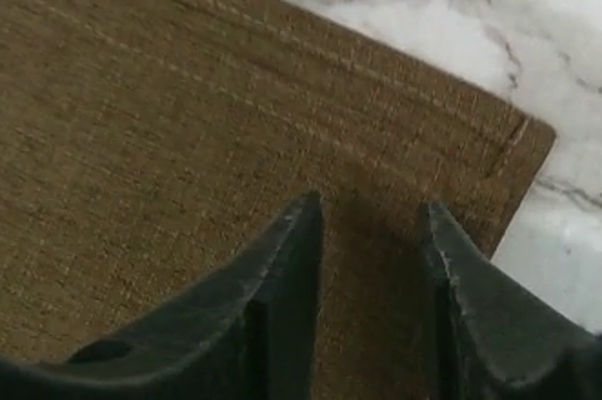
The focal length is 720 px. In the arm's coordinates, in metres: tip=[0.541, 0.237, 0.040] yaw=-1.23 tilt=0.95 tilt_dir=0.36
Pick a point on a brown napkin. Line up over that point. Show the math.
Brown napkin: at (59, 115)
Where the gripper would land: (373, 214)
Error right in the image ~ -0.074 m
Error up in the image ~ 0.024 m
Image right, in the arm's axes = (cos(yaw), sin(yaw)) = (cos(-1.23), sin(-1.23)) = (0.334, -0.942)
Image up, in the arm's axes = (-sin(yaw), cos(yaw)) = (0.942, 0.334)
Move = error right * image right + error up * image up = -0.074 * (0.334, -0.942) + 0.024 * (0.942, 0.334) = (-0.002, 0.078) m
Goal = tip + move = (0.541, 0.237) + (-0.002, 0.078) = (0.539, 0.315) m
Distance to move = sqrt((-0.002)**2 + 0.078**2) = 0.078 m
Lined up already (within 0.02 m)? 0.078 >= 0.02, so no
